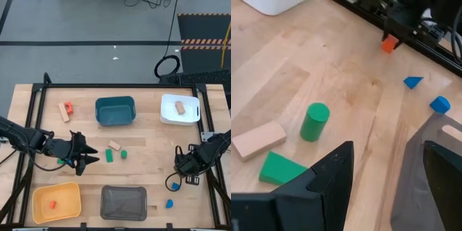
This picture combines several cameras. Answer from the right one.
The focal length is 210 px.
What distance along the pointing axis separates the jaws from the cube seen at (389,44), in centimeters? 44.4
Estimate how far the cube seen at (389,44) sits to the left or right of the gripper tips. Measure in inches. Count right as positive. 1.6
